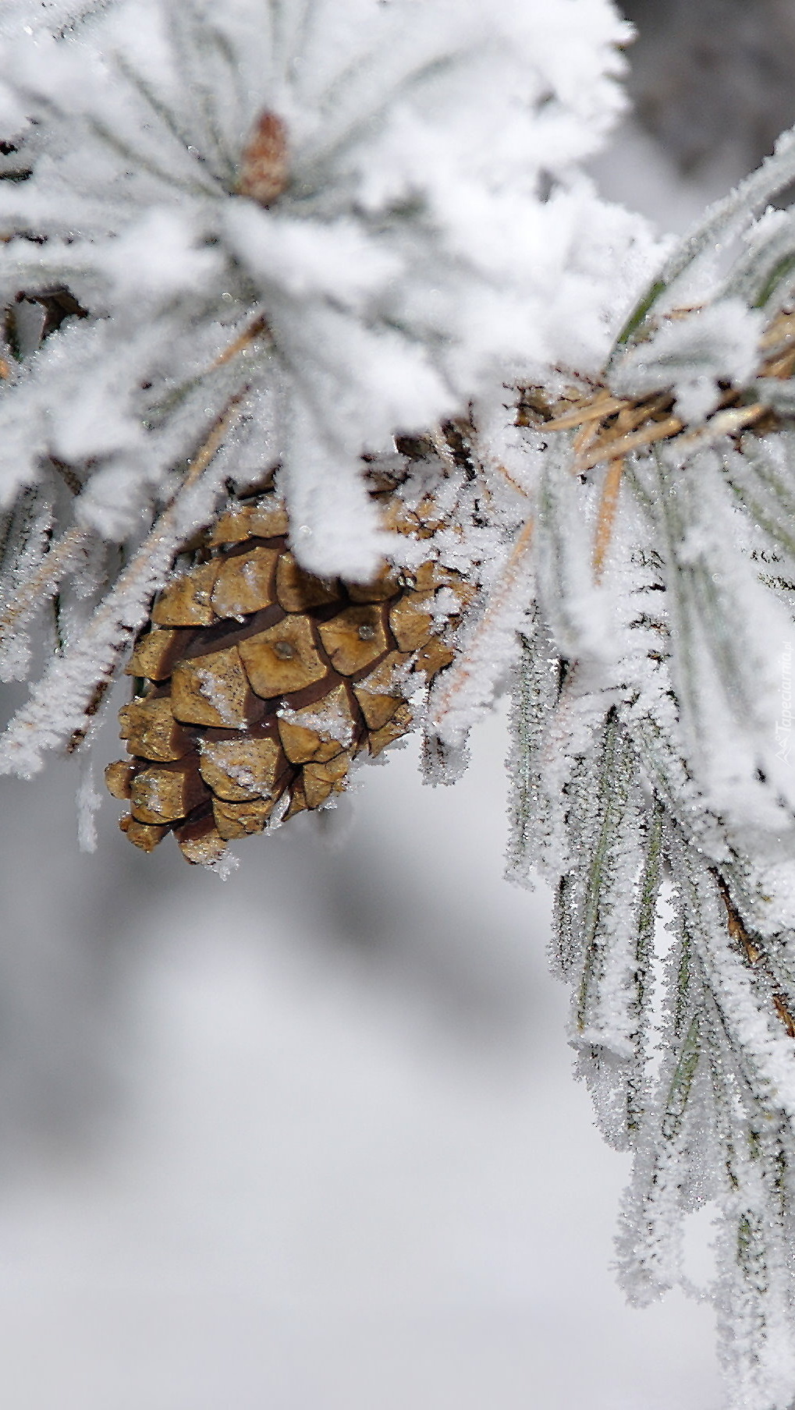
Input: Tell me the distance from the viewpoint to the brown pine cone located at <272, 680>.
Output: 0.137 meters
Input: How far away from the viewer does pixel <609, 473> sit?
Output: 0.135 meters
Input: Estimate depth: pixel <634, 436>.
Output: 0.134 meters
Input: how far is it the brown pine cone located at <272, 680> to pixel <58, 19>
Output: 0.071 meters
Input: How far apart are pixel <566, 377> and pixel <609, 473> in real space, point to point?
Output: 0.012 meters
